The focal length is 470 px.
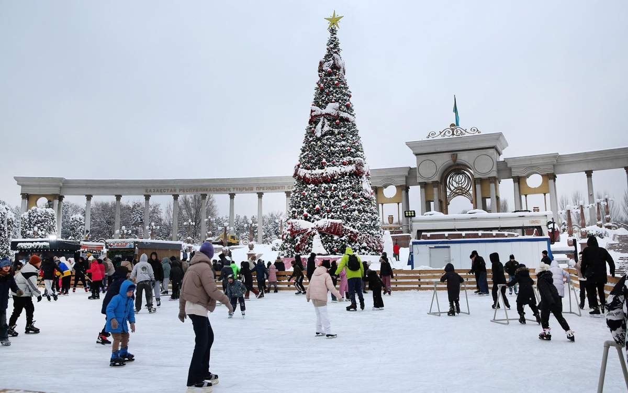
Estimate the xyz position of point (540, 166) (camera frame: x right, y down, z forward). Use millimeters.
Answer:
(21834, -2846, 45688)

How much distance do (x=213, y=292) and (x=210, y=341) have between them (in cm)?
66

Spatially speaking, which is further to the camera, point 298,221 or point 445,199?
point 445,199

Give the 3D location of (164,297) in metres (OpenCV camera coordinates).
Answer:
(-6.10, 4.10, 19.33)

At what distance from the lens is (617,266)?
2536cm

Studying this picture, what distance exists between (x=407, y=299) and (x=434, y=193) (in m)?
31.5

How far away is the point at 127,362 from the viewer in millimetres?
7254

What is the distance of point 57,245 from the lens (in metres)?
34.1

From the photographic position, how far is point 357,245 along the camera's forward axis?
26.0 m

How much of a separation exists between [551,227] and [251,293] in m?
23.5

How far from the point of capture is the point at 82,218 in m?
71.7

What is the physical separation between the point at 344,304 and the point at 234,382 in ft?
32.7

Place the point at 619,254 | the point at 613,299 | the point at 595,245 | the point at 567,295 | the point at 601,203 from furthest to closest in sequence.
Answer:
the point at 601,203 > the point at 619,254 > the point at 567,295 > the point at 595,245 > the point at 613,299

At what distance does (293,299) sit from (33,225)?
4134 centimetres

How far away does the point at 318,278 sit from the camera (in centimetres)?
983

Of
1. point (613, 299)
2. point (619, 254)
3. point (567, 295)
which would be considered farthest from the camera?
point (619, 254)

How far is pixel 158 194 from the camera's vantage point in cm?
5444

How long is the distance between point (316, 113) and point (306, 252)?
7.94 m

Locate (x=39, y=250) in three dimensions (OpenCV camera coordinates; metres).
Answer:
(-19.79, 3.90, 34.22)

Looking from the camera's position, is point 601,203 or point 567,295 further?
point 601,203

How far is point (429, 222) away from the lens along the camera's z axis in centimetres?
3588

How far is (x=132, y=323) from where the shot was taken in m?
7.43

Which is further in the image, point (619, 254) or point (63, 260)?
point (619, 254)
